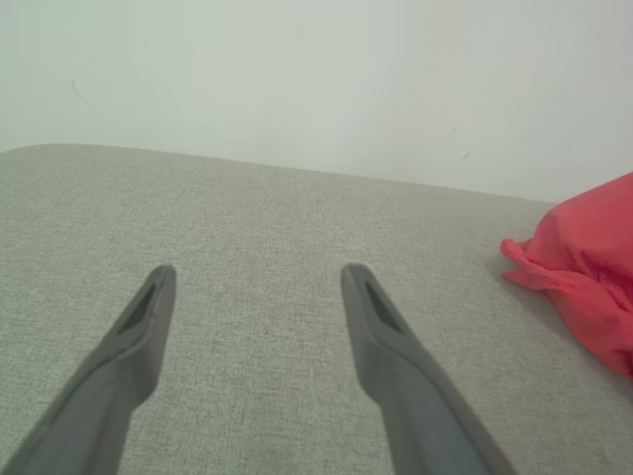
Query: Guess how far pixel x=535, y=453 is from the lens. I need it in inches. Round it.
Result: approximately 8 inches
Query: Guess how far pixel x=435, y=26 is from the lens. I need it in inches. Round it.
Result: approximately 22 inches
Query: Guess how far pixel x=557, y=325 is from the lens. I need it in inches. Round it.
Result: approximately 11 inches
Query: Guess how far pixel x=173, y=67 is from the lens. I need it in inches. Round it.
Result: approximately 22 inches
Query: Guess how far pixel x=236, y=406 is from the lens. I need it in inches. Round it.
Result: approximately 8 inches
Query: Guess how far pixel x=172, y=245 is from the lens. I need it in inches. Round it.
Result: approximately 11 inches
